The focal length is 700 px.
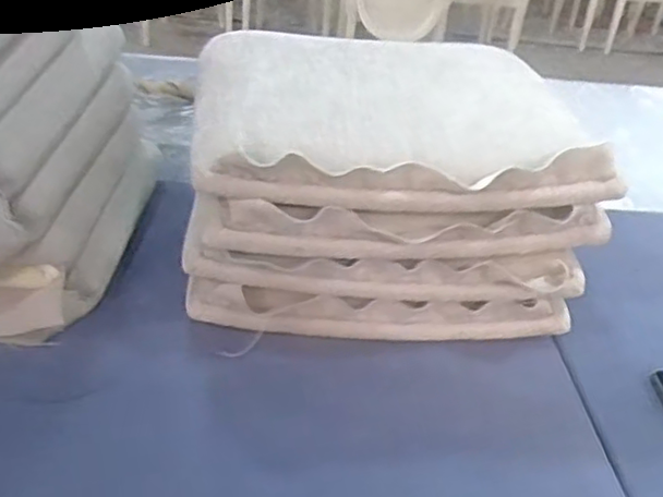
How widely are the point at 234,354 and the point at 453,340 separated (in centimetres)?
25.6

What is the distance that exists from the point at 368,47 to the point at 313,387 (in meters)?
0.48

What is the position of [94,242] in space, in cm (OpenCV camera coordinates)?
(-29.0, -0.7, 85.5)

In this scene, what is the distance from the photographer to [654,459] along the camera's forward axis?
715mm

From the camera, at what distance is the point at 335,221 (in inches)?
27.79

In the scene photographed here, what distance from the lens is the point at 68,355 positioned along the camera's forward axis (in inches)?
29.82

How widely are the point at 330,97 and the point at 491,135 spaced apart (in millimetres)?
182

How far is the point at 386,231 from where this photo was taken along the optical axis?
72.3cm

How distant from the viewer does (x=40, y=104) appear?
776 millimetres

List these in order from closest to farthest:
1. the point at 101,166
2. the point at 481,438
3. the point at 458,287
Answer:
the point at 481,438
the point at 458,287
the point at 101,166

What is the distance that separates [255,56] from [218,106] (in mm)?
149

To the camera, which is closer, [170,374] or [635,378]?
[170,374]

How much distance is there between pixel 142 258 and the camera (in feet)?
3.11

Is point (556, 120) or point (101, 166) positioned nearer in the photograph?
point (556, 120)

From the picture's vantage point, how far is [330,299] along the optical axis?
2.585 feet

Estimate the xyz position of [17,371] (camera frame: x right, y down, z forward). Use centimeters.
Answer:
(-33.1, 13.0, 73.9)

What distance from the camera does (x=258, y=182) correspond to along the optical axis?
26.71 inches

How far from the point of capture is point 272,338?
80.1 cm

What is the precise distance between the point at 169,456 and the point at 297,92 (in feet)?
1.34

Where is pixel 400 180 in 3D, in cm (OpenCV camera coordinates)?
(6.9, -6.8, 69.7)

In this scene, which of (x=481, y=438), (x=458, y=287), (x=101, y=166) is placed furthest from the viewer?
(x=101, y=166)

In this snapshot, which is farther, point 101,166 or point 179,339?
point 101,166

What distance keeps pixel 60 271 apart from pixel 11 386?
0.13 m
